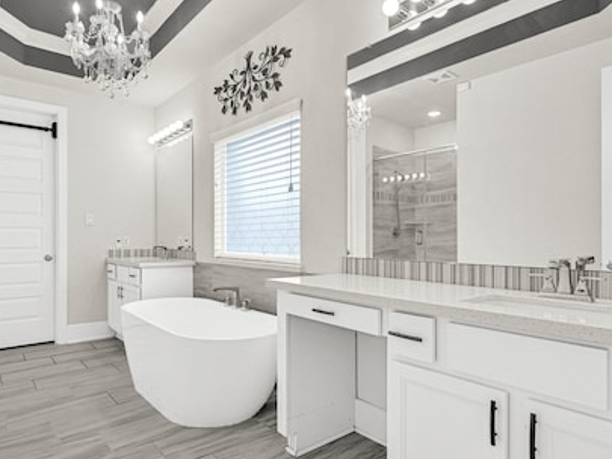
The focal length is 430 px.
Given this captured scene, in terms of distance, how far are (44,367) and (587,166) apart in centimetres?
378

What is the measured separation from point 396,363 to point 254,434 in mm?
1103

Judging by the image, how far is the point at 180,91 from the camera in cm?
414

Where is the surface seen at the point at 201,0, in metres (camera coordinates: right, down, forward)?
(-0.69, -1.49, 2.76)

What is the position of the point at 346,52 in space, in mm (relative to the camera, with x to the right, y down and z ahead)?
(222, -1000, 2449)

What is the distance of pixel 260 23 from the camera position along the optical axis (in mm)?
2942

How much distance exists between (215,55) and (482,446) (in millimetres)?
3191

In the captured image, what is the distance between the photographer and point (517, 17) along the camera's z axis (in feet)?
5.89

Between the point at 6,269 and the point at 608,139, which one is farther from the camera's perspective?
the point at 6,269

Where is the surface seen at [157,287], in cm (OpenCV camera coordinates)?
(-127, 50, 355)

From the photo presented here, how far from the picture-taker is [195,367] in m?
2.19

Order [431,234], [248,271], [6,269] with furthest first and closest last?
[6,269]
[248,271]
[431,234]

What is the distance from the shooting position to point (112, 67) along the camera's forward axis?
246 cm

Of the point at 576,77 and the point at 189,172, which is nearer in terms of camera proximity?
the point at 576,77

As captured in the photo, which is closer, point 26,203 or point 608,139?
point 608,139

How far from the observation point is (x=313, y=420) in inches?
84.1

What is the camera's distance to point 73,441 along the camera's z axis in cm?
211

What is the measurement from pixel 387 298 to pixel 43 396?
250 centimetres

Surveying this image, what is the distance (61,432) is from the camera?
220 centimetres

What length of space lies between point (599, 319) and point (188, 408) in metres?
1.93

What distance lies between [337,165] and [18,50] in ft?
9.83

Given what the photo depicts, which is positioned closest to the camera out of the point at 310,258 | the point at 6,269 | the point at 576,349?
the point at 576,349

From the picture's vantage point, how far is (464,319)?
1324 millimetres
